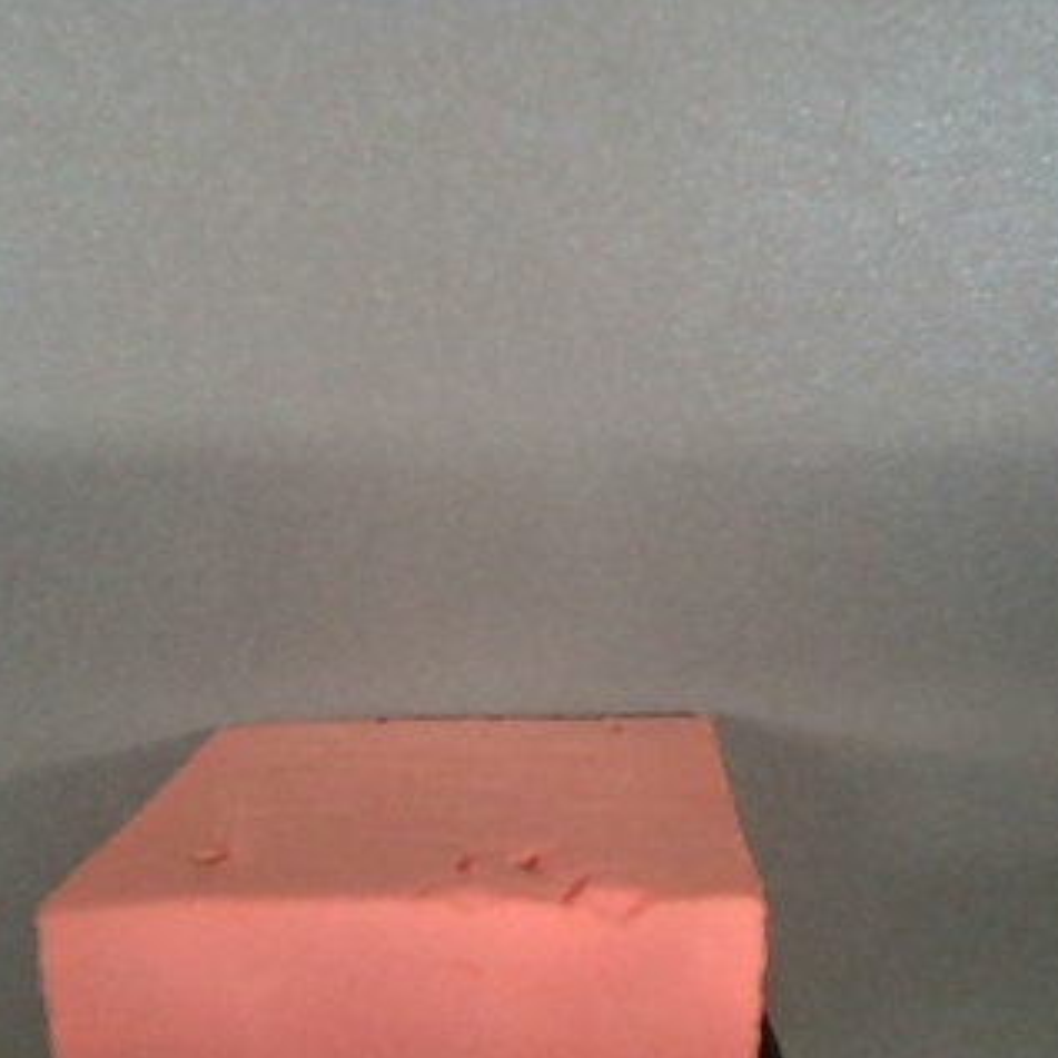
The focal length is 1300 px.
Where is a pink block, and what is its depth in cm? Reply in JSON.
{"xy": [405, 986], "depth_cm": 10.9}
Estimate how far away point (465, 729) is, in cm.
15.7
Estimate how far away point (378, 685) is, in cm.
16.1
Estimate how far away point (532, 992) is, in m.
0.109
